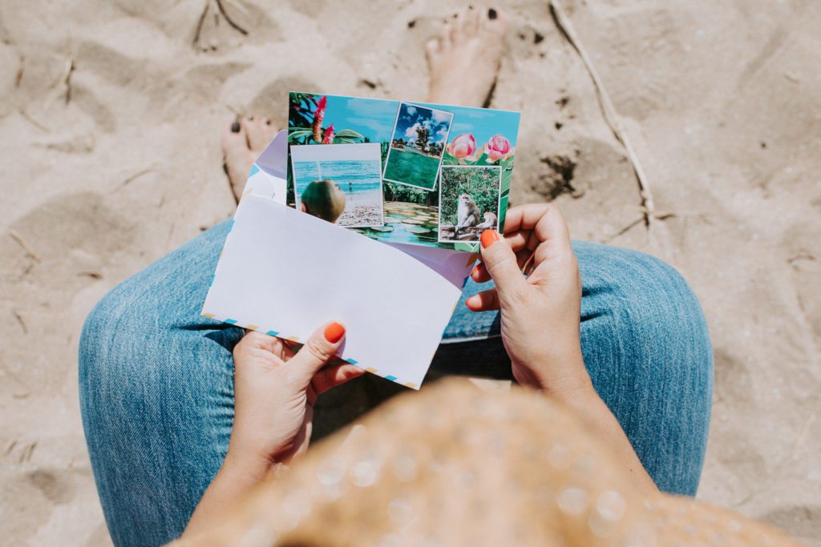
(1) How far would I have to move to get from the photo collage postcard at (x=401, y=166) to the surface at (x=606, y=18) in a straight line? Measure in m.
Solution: About 0.277 meters.
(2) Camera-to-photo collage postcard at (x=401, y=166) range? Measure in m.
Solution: It's about 0.376 meters away.
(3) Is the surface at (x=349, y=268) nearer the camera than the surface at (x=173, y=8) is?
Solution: yes
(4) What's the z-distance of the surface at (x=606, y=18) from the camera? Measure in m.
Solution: The depth is 0.517 meters.
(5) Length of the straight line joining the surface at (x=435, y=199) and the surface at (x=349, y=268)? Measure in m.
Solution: ~0.072 meters
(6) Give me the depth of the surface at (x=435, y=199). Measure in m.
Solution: 0.379 meters, roughly.
